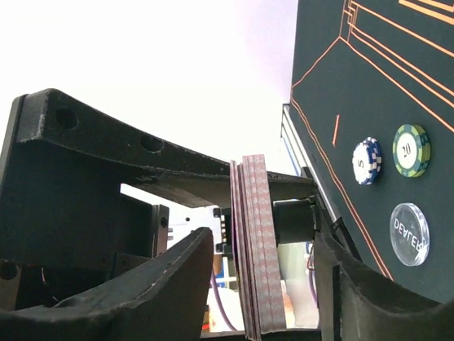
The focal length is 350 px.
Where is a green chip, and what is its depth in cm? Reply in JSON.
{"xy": [411, 150], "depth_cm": 26.1}
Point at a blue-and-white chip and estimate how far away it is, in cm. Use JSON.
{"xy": [368, 161], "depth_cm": 32.1}
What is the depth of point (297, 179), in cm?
16.9
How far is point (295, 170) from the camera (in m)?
0.667
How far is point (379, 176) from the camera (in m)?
0.329
